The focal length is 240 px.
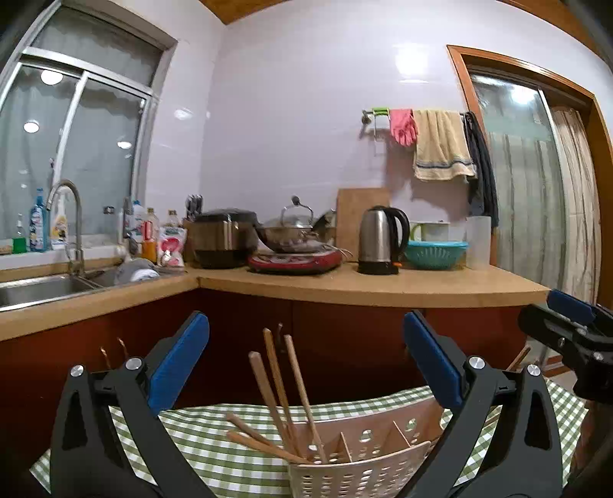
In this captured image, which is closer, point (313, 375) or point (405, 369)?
point (405, 369)

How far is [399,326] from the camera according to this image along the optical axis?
1.808ft

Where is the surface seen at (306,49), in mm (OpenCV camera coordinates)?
(1, -1283, 1132)

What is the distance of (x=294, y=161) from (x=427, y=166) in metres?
0.680

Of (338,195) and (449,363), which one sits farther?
(338,195)

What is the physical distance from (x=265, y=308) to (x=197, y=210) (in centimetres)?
65.6

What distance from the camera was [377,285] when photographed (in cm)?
61.3

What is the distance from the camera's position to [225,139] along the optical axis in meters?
1.365

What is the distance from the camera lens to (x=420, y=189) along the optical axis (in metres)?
1.006

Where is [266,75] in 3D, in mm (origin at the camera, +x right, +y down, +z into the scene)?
(-262, -1137, 1237)

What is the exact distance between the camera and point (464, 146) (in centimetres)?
83.1

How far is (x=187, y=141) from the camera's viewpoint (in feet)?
4.280

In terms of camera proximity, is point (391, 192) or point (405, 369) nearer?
point (405, 369)

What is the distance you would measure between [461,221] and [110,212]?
1720mm

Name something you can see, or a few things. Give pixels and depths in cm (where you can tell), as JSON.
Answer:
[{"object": "sink", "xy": [35, 287]}, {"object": "beige perforated utensil basket", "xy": [356, 471]}, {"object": "green checked tablecloth", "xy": [215, 441], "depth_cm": 26.9}]

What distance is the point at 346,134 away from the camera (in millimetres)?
1105

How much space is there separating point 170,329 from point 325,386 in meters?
0.514

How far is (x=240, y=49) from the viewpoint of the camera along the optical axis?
1.303 m
